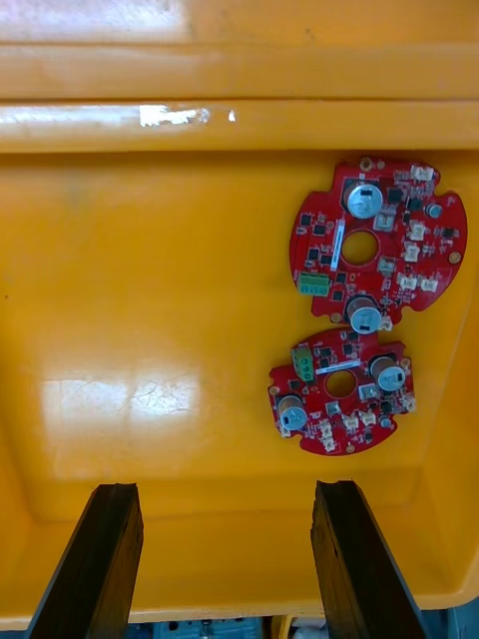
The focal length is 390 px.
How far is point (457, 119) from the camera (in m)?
0.13
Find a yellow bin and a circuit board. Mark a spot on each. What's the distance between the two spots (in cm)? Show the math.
Yellow bin: at (150, 198), depth ≈ 20.2 cm
Circuit board: at (301, 395), depth ≈ 24.7 cm
Difference across the image ≈ 14.1 cm
Depth difference = 24.7 - 20.2 = 4.5 cm
Straight-line distance = sqrt(difference across the image^2 + depth difference^2) = sqrt(14.1^2 + 4.5^2) = 14.8 cm
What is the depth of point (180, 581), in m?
0.27
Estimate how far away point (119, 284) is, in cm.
22.1
